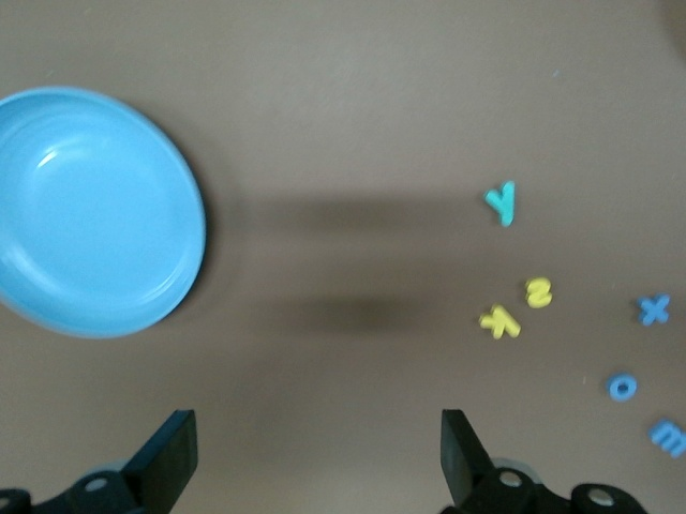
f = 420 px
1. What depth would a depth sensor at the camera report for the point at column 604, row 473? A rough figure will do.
17 inches
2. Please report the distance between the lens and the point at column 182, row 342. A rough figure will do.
15 inches
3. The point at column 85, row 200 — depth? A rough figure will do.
13 inches
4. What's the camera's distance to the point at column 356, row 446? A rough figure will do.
16 inches
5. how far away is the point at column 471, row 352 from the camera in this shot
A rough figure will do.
15 inches
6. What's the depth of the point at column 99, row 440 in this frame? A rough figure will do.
16 inches
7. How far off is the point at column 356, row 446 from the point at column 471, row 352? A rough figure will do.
6 inches
